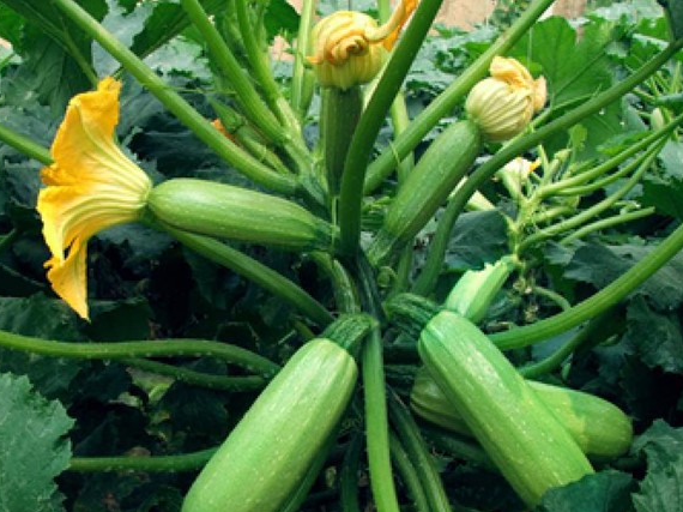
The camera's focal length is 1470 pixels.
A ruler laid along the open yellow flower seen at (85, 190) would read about thirteen centimetres.
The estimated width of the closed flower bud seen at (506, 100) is five centimetres.
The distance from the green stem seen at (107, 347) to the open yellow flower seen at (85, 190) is ten centimetres.
